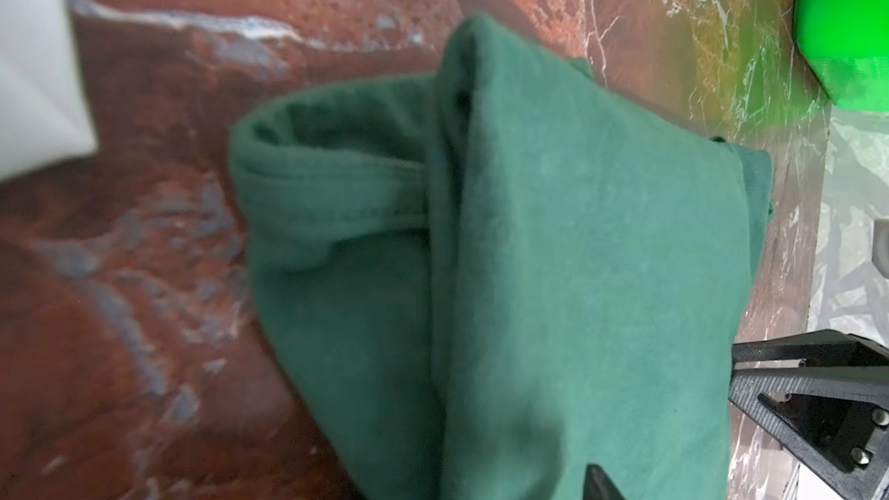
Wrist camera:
The vertical component of the green cloth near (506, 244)'s offset from the gripper axis, in the wrist image, is 0.054 m up.
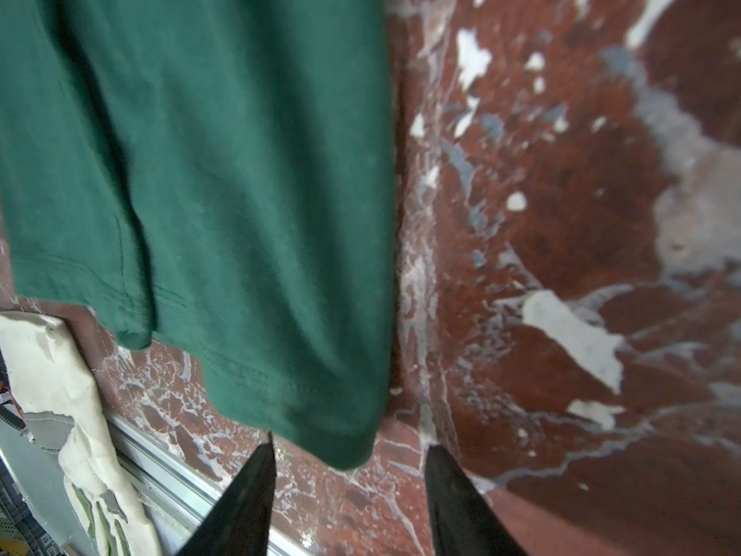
The vertical component of the green t-shirt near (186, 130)'s offset from the gripper axis, in the wrist image, is 0.083 m up.
